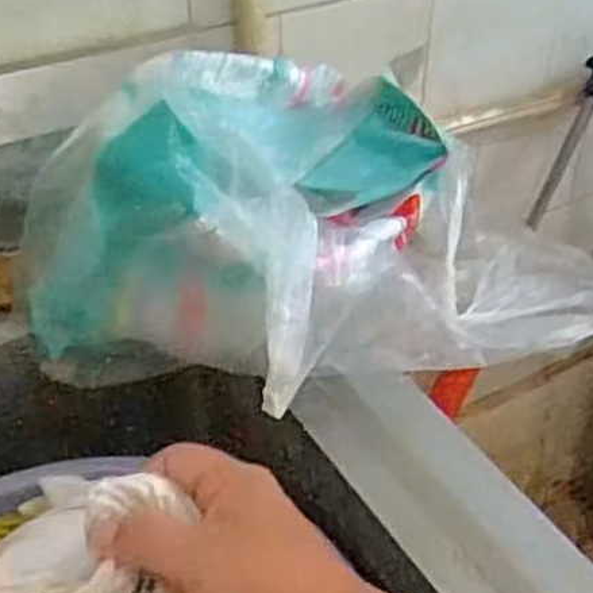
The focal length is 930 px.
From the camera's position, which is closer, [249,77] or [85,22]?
[249,77]

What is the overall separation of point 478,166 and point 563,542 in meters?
0.52

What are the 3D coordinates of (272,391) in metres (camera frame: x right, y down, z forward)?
(-0.013, 0.052, 0.506)

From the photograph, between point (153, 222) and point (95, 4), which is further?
point (95, 4)

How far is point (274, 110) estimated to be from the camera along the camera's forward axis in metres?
0.57

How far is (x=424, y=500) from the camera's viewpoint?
493 millimetres

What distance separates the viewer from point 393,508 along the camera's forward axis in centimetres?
49.4

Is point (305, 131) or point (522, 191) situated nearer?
point (305, 131)

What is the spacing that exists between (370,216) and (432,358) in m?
0.10

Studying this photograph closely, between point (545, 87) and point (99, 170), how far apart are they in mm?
561

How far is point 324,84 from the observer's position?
59.0 centimetres

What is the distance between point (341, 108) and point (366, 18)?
211 mm

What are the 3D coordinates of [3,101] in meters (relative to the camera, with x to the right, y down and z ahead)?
(-0.195, -0.130, 0.618)

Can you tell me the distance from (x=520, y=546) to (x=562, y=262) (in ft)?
0.74

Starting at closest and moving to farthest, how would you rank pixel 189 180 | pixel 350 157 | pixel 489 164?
pixel 189 180 < pixel 350 157 < pixel 489 164

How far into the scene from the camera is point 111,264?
50.8 centimetres

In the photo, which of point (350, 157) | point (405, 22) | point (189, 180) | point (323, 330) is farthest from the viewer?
point (405, 22)

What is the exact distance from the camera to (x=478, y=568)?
0.46 metres

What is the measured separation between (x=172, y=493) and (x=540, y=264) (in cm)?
33.6

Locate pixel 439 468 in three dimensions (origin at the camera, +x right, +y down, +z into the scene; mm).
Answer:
(78, 94, 506)

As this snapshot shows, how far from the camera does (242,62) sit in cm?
55.4

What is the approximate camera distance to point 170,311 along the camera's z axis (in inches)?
21.12

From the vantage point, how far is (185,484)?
1.330 ft
